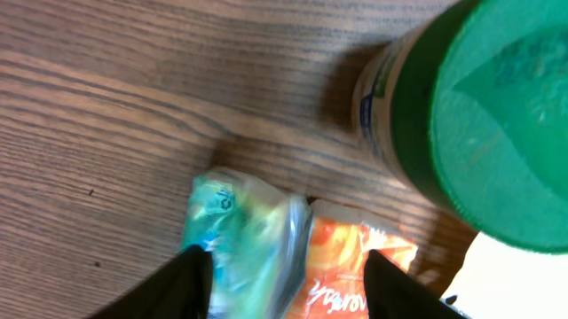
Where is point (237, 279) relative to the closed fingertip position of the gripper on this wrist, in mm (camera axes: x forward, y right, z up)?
(21, -18, -14)

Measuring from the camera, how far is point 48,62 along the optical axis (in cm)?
14.3

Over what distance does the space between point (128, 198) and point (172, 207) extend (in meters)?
0.025

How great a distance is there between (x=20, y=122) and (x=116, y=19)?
7.5cm

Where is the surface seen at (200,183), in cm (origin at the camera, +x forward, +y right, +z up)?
(11.5, -3.4, -0.9)

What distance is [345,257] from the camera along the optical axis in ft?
0.406

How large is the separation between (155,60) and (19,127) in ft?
0.270

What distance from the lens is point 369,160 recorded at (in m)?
0.147

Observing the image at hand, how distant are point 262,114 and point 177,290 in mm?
94

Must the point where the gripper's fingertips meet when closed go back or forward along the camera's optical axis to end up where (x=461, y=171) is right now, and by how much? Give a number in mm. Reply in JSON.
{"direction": "back", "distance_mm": 32}

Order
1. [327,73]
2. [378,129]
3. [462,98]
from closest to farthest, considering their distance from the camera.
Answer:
[462,98], [378,129], [327,73]

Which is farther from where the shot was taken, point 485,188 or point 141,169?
point 141,169

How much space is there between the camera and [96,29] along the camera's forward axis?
5.49 inches

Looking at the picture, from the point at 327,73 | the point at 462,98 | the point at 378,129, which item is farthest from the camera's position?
the point at 327,73

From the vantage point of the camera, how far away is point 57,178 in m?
0.154

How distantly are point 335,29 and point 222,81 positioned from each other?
6.0 cm

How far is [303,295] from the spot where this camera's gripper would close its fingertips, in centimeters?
3.9

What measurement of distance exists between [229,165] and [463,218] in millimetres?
109

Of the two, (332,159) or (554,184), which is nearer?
(554,184)

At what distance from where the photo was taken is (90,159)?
0.498 feet

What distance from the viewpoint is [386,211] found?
15.1 cm

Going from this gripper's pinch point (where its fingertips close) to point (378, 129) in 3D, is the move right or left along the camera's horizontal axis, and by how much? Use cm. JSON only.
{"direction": "right", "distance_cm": 3.2}

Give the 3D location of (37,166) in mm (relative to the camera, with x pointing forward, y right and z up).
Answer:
(153, -133, -3)

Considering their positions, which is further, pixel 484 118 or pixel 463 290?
pixel 463 290

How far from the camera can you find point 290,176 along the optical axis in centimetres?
15.0

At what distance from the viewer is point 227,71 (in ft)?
0.463

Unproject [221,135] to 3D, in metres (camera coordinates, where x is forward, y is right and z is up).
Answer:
(0.147, -0.032, 0.013)
